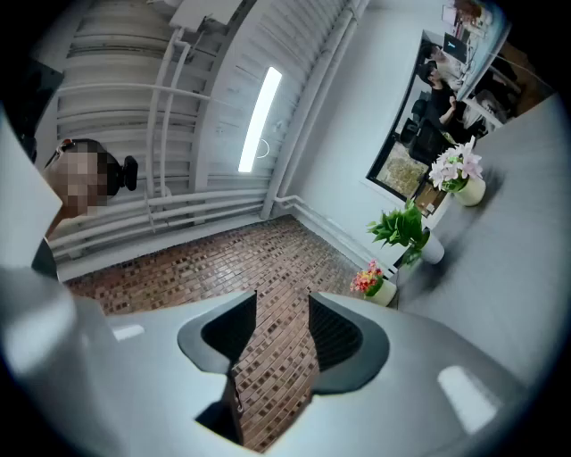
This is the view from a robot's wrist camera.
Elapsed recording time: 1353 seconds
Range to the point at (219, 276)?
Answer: 1.33 meters
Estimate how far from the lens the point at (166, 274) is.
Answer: 1.07 meters
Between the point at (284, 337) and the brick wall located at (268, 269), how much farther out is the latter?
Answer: 0.62 meters
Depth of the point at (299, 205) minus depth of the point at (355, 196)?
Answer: 0.54 meters
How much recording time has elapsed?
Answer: The elapsed recording time is 1353 seconds.
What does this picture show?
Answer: A wide-angle view past a gripper's dark jaws shows an indoor space with a brick wall, white pipes on the ceiling, potted flowers and plants on a light surface, and a few people.
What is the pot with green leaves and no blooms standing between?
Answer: Two pots of flowers
